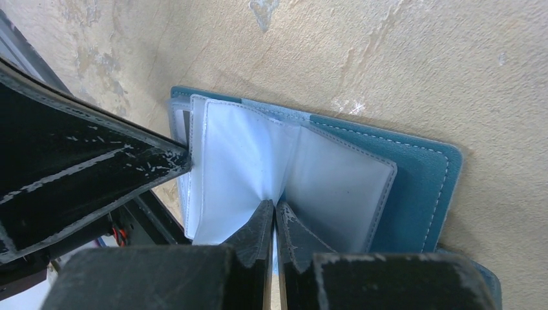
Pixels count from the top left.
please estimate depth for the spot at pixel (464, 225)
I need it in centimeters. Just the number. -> 10.2
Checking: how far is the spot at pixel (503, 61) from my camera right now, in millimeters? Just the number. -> 82
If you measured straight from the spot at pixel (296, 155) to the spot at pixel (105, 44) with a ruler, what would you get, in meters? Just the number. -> 0.181
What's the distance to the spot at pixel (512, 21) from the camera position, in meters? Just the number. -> 0.078
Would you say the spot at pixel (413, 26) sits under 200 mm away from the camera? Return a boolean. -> True
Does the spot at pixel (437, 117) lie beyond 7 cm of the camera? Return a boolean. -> True
